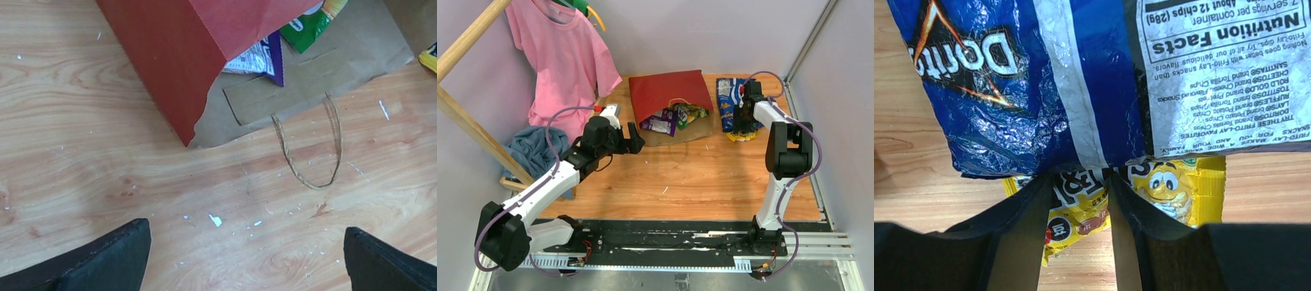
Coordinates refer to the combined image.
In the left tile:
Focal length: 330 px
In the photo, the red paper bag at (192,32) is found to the left of the gripper.
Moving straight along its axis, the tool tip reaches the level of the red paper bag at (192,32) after 8.8 centimetres.
